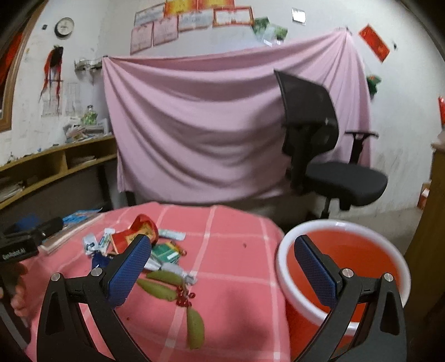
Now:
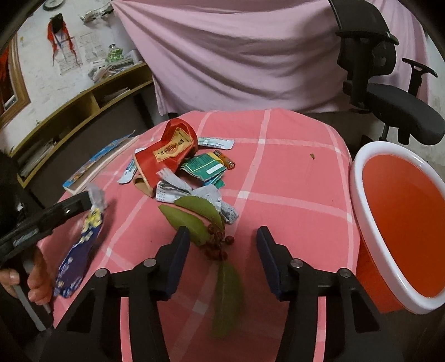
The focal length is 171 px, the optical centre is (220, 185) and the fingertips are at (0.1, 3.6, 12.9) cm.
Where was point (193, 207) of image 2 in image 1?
[162, 278]
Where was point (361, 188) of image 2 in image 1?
[283, 263]
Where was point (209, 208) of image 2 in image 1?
[174, 277]
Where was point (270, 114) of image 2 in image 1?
[214, 212]
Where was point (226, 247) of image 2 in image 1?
[190, 299]
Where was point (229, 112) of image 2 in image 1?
[182, 208]
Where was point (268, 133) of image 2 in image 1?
[212, 229]
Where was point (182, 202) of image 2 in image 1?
[153, 275]
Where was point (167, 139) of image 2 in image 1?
[135, 229]
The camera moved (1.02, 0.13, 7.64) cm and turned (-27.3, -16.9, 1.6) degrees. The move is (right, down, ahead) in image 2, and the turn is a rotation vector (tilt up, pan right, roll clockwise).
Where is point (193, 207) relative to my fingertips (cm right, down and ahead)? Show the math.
Match in image 1: (162, 278)
Lens distortion: too large to triangulate
Depth by eye ≈ 13.9 cm
Right of the camera = (x - centre x) · depth / focal length = (193 - 220) · 13.9 / 171 = -2.2 cm
Down from the camera = (y - centre y) · depth / focal length = (207 - 185) · 13.9 / 171 = 1.8 cm
From the fingertips = (right, down, depth) - fingertips = (-2.2, 1.8, 13.9) - (0.1, 3.6, 12.9) = (-2.3, -1.8, 1.0) cm
Would closing now pinch that exact spot? maybe
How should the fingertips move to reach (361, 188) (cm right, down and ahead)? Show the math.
Match in image 1: (283, 263)
Lens distortion: too large to triangulate
Depth by eye ≈ 13.7 cm
Right of the camera ≈ 15.0 cm
Down from the camera ≈ 0.3 cm
From the fingertips = (right, down, depth) - fingertips = (15.0, 0.3, 13.7) - (0.1, 3.6, 12.9) = (14.9, -3.3, 0.8) cm
Would closing now pinch that exact spot? no
